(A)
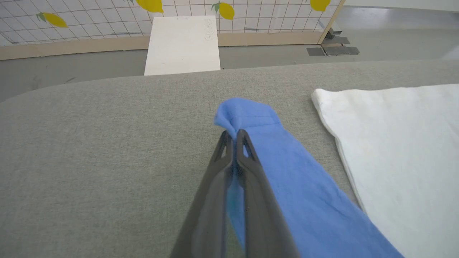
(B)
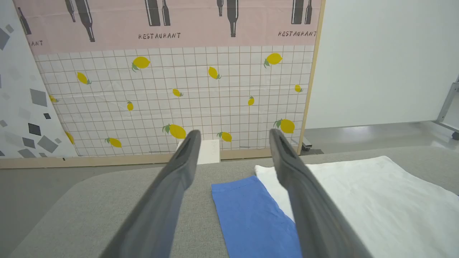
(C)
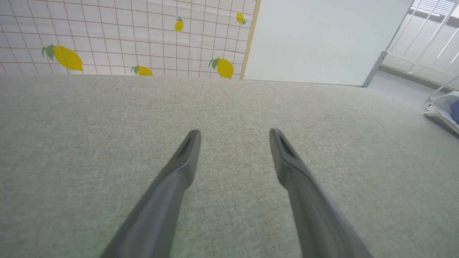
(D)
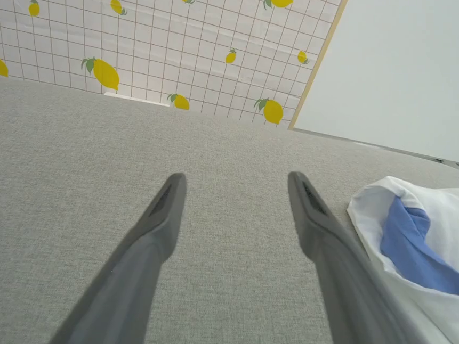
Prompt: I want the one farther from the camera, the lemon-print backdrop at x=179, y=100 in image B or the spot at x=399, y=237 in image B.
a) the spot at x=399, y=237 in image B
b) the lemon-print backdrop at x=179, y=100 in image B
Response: b

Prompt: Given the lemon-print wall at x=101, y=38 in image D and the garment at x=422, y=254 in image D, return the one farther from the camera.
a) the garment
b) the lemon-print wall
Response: b

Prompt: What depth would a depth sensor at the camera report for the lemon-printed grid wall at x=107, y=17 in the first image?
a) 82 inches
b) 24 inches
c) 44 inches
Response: b

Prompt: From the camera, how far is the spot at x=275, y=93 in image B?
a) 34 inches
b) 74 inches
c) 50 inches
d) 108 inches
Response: a

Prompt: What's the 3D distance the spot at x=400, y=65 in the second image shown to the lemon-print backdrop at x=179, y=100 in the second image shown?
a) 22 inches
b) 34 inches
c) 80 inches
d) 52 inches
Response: d

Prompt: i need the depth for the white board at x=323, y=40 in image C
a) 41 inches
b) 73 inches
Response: a

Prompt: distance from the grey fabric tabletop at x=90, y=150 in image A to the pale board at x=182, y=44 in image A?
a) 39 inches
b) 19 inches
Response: b

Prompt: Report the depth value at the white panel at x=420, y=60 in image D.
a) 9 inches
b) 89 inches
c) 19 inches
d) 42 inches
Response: d

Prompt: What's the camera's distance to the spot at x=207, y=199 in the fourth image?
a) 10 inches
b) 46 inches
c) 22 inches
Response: a

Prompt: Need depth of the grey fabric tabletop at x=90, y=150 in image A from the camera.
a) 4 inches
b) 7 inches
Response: b

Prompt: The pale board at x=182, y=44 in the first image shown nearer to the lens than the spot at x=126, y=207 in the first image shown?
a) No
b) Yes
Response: a

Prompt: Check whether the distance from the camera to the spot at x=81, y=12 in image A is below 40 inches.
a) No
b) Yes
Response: b

